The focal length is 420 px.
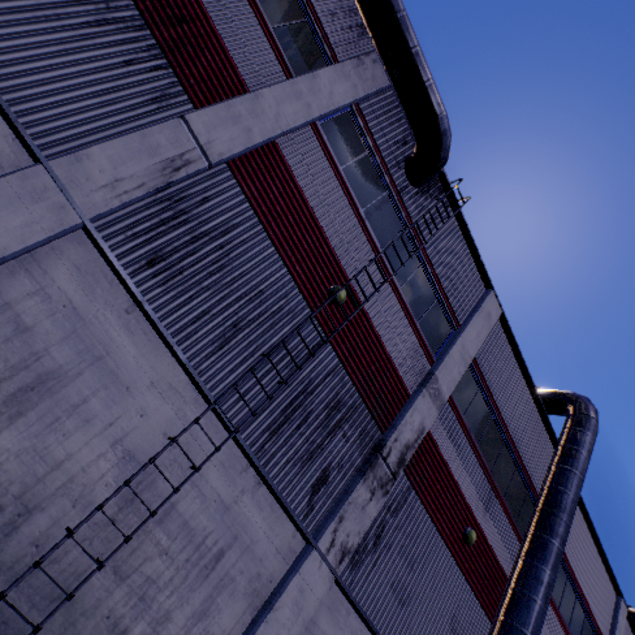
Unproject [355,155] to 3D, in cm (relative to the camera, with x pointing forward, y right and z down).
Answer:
(1081, 98, -418)

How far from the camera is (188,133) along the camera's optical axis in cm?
737

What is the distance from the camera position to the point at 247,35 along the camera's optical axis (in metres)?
8.78

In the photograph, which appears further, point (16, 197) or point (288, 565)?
point (288, 565)

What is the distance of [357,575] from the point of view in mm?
8985

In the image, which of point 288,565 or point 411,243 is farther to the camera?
point 411,243

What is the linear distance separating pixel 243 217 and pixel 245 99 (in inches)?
93.1

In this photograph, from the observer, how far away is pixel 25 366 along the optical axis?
557 centimetres

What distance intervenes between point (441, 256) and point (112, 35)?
31.5 feet

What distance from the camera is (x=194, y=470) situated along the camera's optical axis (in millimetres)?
6650

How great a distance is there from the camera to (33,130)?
19.6 feet

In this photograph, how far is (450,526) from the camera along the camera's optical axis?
11390 mm

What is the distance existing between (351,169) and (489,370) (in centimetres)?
791

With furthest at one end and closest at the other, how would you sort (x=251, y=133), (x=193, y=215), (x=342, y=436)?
(x=342, y=436)
(x=251, y=133)
(x=193, y=215)

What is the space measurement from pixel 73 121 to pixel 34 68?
0.83 meters

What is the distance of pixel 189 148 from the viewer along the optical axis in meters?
7.34

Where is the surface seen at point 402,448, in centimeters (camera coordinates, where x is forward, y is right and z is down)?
(1014, 207, 318)

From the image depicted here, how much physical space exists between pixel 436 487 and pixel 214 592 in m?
6.53

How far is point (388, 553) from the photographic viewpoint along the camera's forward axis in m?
9.69

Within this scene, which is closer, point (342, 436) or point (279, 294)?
point (279, 294)

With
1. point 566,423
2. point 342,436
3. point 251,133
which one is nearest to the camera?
point 251,133

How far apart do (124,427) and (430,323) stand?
862 centimetres

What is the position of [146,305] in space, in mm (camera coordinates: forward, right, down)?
(6476, -2687, -196)
